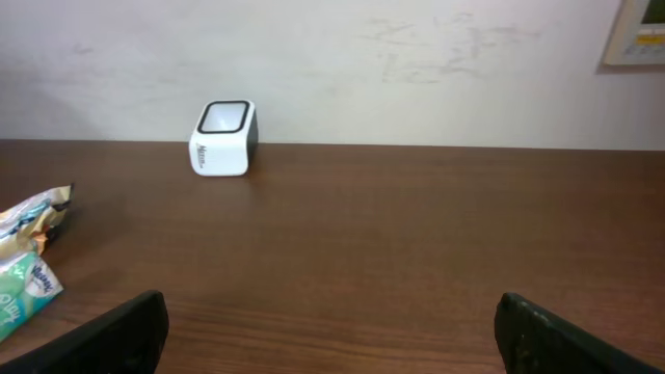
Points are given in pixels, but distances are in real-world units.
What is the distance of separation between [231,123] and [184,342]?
350 millimetres

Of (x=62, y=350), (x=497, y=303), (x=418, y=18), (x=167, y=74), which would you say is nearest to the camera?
(x=62, y=350)

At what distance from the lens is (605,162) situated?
536 mm

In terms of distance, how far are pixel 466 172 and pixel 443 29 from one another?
0.23 meters

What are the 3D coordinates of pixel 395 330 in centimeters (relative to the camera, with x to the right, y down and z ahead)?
(5.5, 12.1, 28.1)

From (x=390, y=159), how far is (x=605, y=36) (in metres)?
0.36

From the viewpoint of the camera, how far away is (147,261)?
365 millimetres

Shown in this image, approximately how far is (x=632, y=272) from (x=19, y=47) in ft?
3.23

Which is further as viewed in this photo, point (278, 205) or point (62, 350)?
point (278, 205)

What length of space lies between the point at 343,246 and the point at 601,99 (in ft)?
1.64

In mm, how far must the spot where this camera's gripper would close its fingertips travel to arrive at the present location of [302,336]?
206

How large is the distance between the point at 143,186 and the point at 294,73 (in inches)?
12.01

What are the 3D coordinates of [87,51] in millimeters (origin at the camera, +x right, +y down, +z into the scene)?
(-442, -246, 610)

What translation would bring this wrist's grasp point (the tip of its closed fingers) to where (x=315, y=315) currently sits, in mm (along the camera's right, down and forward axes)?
(-12, 80, 203)

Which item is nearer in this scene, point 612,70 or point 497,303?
point 497,303

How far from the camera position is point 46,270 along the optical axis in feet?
1.02

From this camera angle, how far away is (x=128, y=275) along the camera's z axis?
0.35 meters

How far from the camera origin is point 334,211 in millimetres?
438

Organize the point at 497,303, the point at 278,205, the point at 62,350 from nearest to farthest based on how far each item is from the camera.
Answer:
the point at 62,350 → the point at 497,303 → the point at 278,205

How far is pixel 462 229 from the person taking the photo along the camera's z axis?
0.40 metres

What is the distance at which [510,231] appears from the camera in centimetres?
39.2

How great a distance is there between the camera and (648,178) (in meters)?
0.49

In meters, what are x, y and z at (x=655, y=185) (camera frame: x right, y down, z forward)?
(0.460, 0.000, 0.472)

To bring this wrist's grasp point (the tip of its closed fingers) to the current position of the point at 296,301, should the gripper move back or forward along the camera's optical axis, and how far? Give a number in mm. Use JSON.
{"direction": "forward", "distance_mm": 216}

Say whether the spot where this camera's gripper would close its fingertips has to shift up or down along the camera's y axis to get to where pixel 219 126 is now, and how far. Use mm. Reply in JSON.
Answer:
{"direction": "up", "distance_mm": 130}

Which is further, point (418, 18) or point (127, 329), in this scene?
point (418, 18)

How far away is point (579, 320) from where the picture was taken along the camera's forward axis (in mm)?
284
